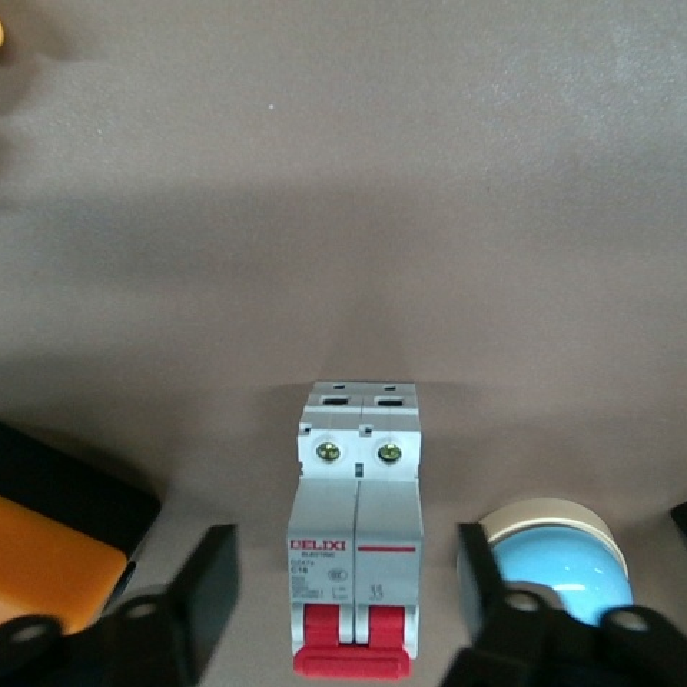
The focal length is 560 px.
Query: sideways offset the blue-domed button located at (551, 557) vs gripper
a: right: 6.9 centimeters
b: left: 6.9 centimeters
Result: a
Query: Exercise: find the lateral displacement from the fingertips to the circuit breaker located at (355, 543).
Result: right: 0.4 centimeters
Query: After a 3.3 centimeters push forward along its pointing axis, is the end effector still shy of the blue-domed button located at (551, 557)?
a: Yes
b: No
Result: b
